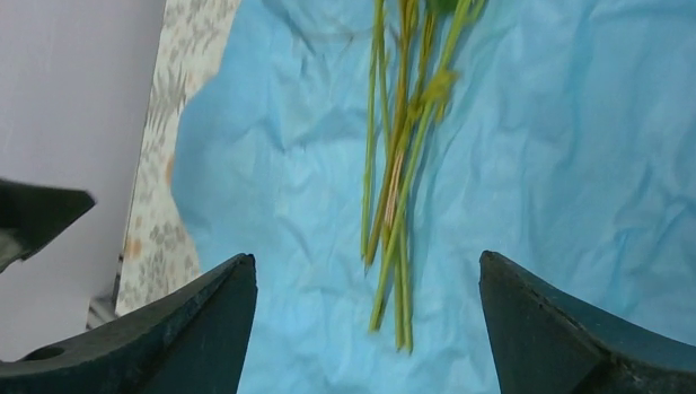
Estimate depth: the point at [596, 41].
Roughly 10.4 inches.
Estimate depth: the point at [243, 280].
Roughly 5.2 inches.
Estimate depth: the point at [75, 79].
Roughly 29.8 inches.
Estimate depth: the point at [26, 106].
Roughly 28.3 inches.
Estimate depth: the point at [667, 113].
Roughly 9.0 inches.
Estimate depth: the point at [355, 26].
Roughly 16.6 inches.
